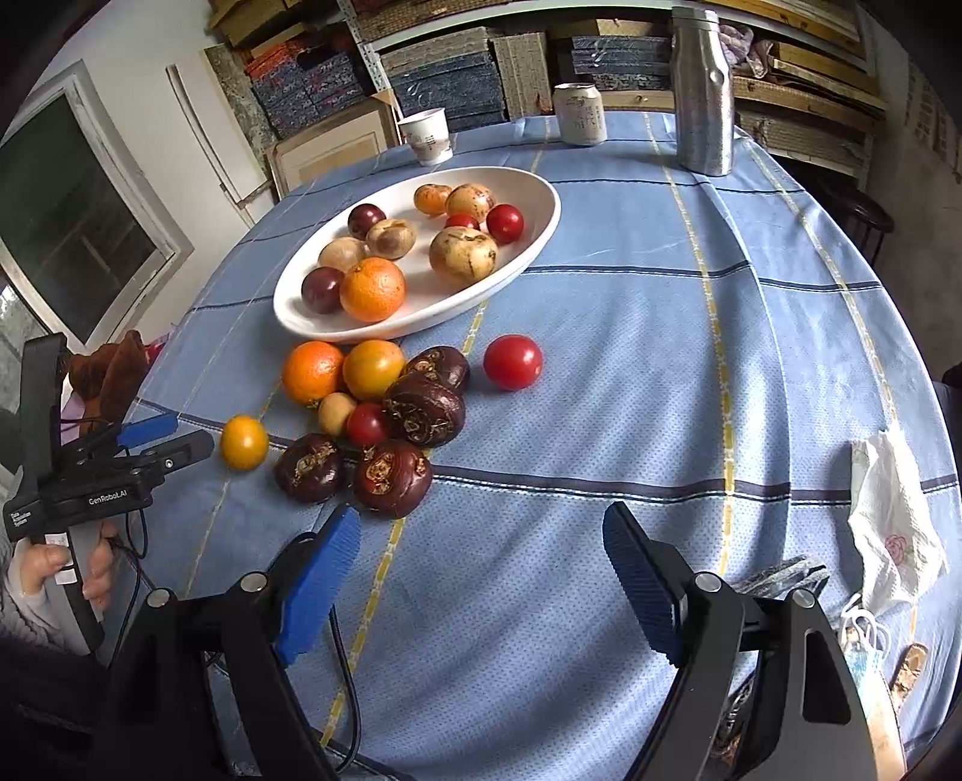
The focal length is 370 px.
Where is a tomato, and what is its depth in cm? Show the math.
Location: (512, 359)
Endpoints: (483, 362), (542, 362)
Span in the image = 542 - 483 = 59 px
True span ~ 3.2 cm
Depth = focal length * true span / span in the image = 370 * 3.2 / 59 = 20.1 cm
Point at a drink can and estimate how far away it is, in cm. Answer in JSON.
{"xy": [579, 109], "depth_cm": 34.5}
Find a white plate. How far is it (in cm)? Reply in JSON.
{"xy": [526, 188], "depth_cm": 29.2}
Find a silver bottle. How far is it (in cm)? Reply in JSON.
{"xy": [716, 142], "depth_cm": 26.5}
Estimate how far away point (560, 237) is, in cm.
27.9
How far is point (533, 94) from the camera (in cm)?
94.3
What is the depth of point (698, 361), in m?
0.19
